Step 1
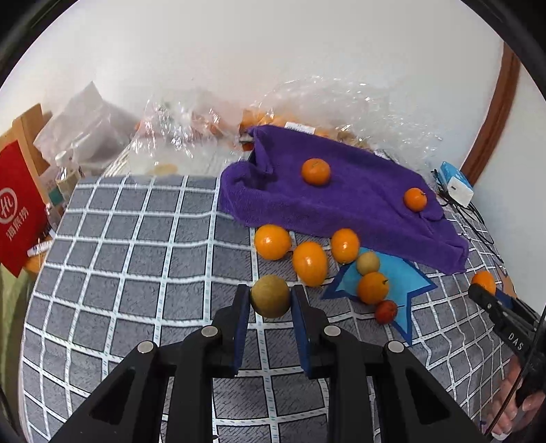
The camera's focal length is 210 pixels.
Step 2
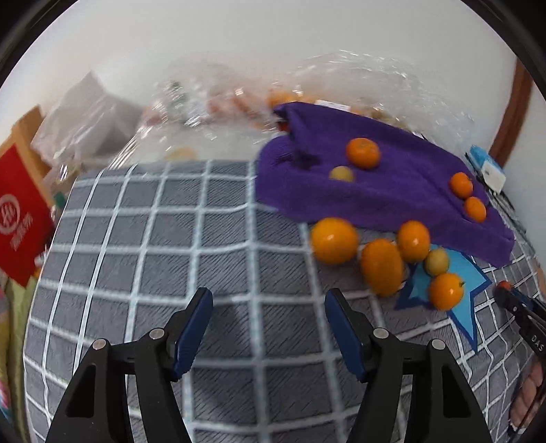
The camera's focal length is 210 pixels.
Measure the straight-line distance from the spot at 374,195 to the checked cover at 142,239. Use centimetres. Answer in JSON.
{"answer_cm": 18.5}

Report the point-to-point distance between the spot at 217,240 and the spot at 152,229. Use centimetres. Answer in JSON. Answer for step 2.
{"answer_cm": 5.8}

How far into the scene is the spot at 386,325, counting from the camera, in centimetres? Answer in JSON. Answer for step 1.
{"answer_cm": 16.6}

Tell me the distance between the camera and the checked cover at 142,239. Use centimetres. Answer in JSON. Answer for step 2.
{"answer_cm": 14.5}

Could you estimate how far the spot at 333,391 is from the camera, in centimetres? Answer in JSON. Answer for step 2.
{"answer_cm": 8.7}

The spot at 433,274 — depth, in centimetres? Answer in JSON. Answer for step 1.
{"answer_cm": 22.3}

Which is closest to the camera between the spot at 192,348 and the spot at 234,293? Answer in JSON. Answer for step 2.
{"answer": "spot at 192,348"}

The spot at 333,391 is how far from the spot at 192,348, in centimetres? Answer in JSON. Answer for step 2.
{"answer_cm": 8.3}

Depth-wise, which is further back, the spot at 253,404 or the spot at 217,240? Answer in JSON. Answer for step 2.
{"answer": "spot at 217,240"}

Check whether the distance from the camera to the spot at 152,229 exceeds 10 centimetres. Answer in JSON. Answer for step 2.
{"answer": true}

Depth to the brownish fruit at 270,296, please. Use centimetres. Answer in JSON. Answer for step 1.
{"answer_cm": 10.4}

